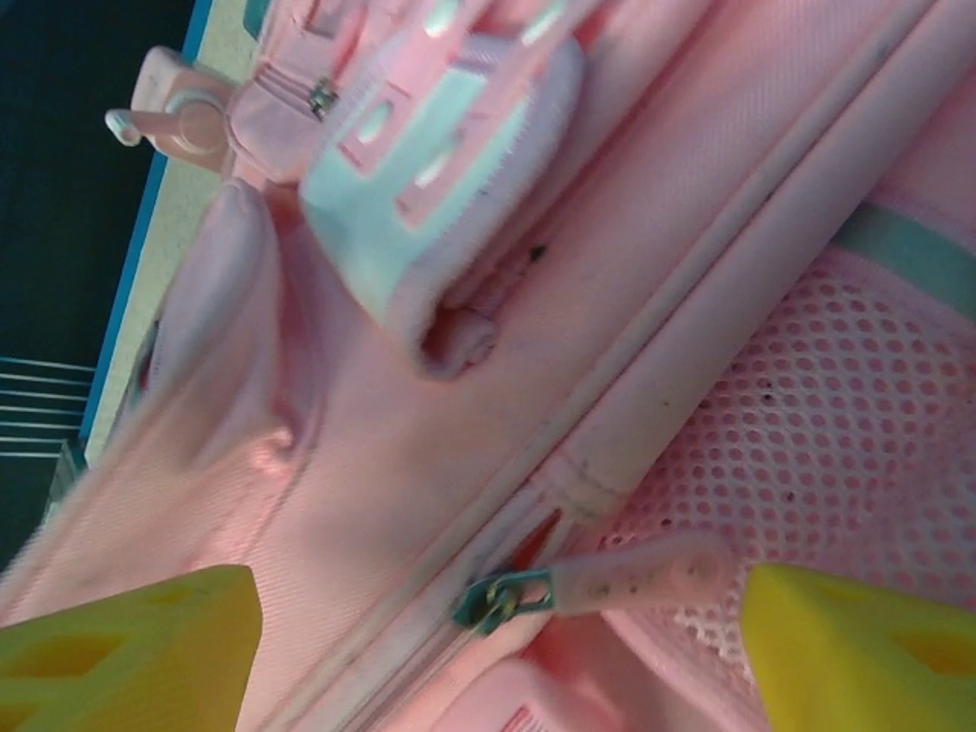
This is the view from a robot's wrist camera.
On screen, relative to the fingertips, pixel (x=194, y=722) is lower.
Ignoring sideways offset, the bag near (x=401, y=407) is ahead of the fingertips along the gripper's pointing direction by 32 mm.
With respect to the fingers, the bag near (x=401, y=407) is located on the left.
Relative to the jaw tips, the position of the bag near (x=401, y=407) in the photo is higher.
